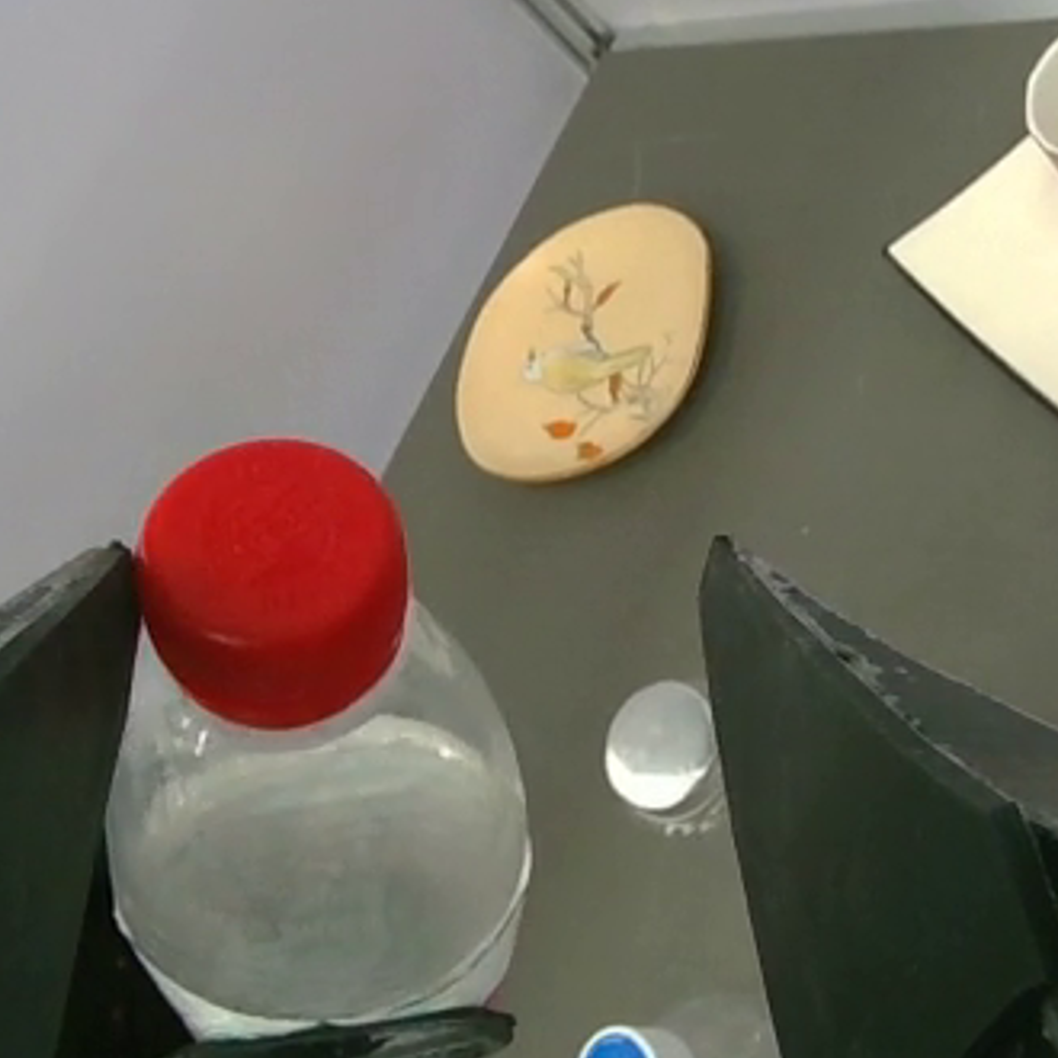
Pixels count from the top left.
To set a sponge in the opposite half of the image from the red cap at <270, 549>, should the robot put it in the right or left half?
(a) left
(b) right
b
Moving sideways at a steady speed, the red cap at <270, 549> would exit the picture quickest by heading which way, left or right?
(a) left
(b) right
a
